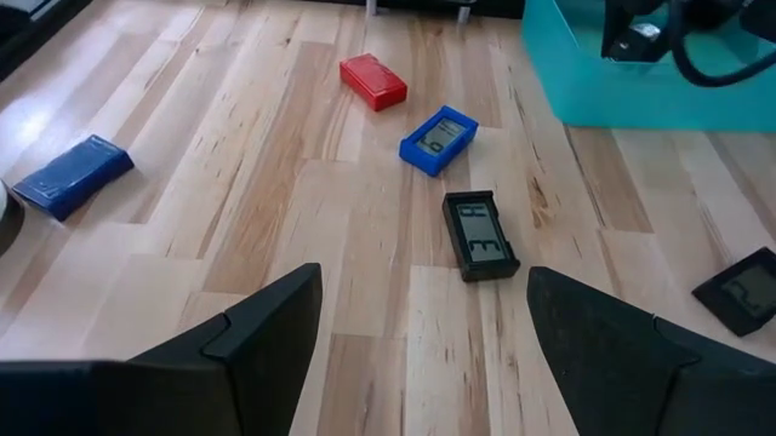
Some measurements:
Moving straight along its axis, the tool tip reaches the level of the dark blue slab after 15.8 centimetres.
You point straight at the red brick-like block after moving 2.6 centimetres to the left and 5.2 centimetres up.
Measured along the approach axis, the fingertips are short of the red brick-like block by 27.0 centimetres.
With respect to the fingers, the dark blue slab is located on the left.
